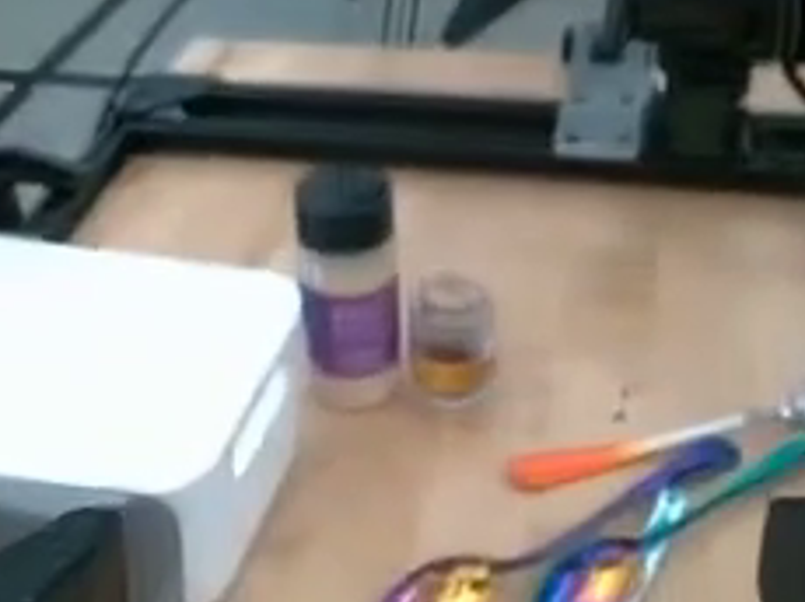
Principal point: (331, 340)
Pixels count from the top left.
With axes x right, y down, z forward, give the vector in mm that goes from the camera to the black lid. Answer: (4, -60, 490)
I need the 3D location of the purple label in the camera's coordinate frame (x right, y down, z forward). What is it in mm? Answer: (8, -11, 514)
